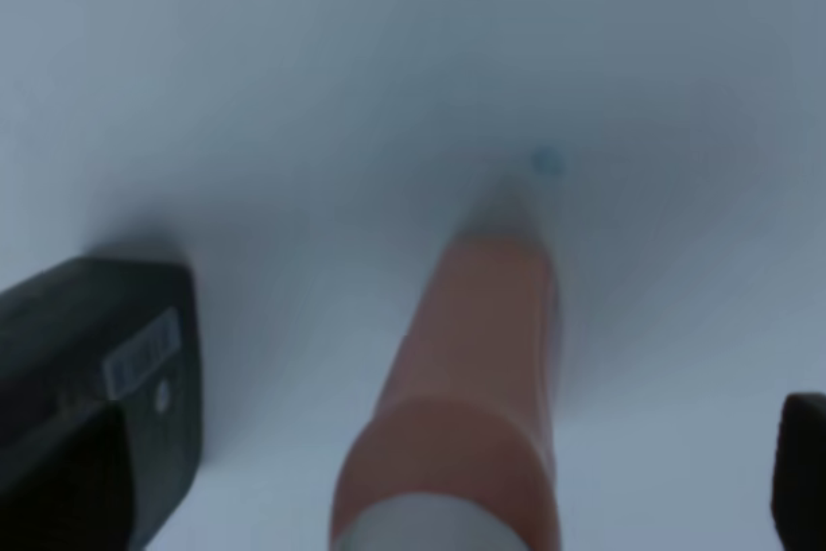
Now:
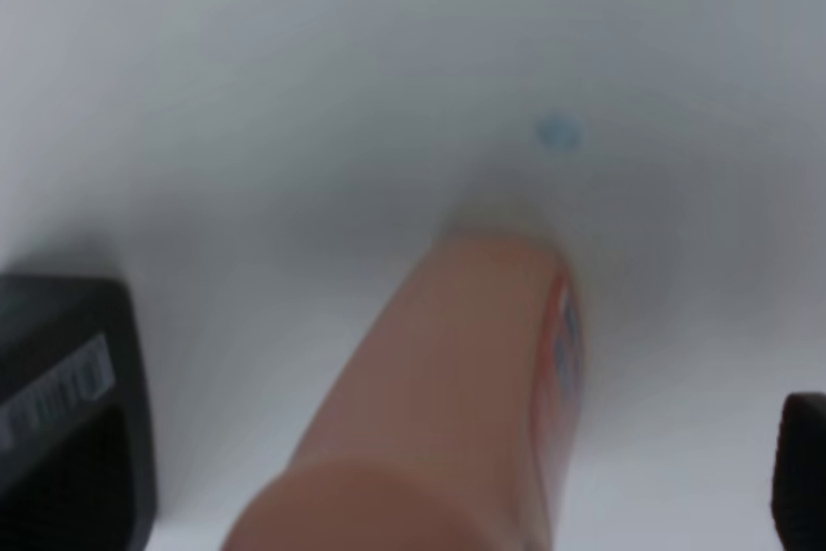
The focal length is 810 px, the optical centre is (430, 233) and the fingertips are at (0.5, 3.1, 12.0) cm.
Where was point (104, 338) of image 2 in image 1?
[175, 311]
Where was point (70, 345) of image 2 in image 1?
[152, 314]
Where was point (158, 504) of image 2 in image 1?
[203, 451]
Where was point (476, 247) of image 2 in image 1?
[482, 246]
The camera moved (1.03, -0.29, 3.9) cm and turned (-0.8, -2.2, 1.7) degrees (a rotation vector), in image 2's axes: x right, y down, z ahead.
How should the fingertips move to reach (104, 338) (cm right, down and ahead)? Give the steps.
In image 1: (175, 311)
Lens distortion: small
Without the rotation = (175, 311) rotated by (0.8, 2.2, -1.7) degrees = (211, 306)
Parallax in x = 211 - 104 = 107 px
Pixels from centre = 211 - 430 = -219 px
Depth = (focal length * move right - pixels from centre * move ahead) / parallax = (810 * 1.03 - (-219) * 3.9) / 107 = (834.3 - (-854.1)) / 107 = 1688.4 / 107 = 15.8 cm
Right of the camera = (x - centre x) * depth / focal length = (104 - 430) * 15.8 / 810 = -6.4 cm
Down from the camera = (y - centre y) * depth / focal length = (338 - 233) * 15.8 / 810 = 2.0 cm
From the fingertips = (right, down, depth) - fingertips = (-6.4, 2.0, 15.8) - (0.5, 3.1, 12.0) = (-6.9, -1.1, 3.8) cm
If I closed now, would that point be between the fingertips? no
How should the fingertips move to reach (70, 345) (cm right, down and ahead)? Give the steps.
In image 1: (152, 314)
Lens distortion: small
Without the rotation = (152, 314) rotated by (0.8, 2.2, -1.7) degrees = (189, 309)
Parallax in x = 189 - 70 = 119 px
Pixels from centre = 189 - 430 = -241 px
Depth = (focal length * move right - pixels from centre * move ahead) / parallax = (810 * 1.03 - (-241) * 3.9) / 119 = (834.3 - (-939.9)) / 119 = 1774.2 / 119 = 14.9 cm
Right of the camera = (x - centre x) * depth / focal length = (70 - 430) * 14.9 / 810 = -6.6 cm
Down from the camera = (y - centre y) * depth / focal length = (345 - 233) * 14.9 / 810 = 2.1 cm
From the fingertips = (right, down, depth) - fingertips = (-6.6, 2.1, 14.9) - (0.5, 3.1, 12.0) = (-7.1, -1.0, 2.9) cm
If I closed now, would that point be between the fingertips? no
